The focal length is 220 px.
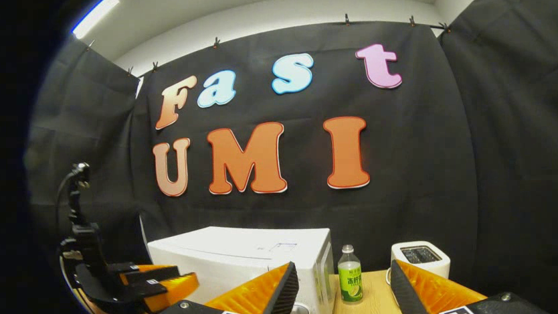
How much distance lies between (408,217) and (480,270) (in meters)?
0.444

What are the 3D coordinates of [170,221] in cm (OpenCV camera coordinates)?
(-55.6, 33.0, 91.1)

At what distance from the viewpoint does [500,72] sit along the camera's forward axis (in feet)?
1.256

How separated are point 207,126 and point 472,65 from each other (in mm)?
1166

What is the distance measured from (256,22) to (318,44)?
2.728 feet

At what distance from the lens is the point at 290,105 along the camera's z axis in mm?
796

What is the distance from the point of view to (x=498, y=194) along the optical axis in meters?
0.427

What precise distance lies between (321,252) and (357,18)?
1.380 meters

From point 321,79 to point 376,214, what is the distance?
2.011 feet

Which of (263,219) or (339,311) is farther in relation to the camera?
(263,219)

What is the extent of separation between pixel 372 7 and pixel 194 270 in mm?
1721

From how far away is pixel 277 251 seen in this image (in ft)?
1.228

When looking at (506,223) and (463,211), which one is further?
(463,211)

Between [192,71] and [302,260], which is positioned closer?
[302,260]

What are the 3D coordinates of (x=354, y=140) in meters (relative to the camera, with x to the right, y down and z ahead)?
(0.260, -0.068, 0.705)

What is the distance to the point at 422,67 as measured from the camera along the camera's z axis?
2.226ft

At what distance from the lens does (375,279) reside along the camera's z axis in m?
0.530

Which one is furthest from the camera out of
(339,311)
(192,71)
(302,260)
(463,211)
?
(192,71)

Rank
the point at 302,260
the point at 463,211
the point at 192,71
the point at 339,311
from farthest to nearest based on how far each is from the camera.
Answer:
the point at 192,71 → the point at 463,211 → the point at 339,311 → the point at 302,260

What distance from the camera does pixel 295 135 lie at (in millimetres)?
767

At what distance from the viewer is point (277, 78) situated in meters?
0.838

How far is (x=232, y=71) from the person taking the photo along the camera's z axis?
0.916m

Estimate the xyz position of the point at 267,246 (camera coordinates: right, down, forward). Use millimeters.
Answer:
(-32, 206, 408)
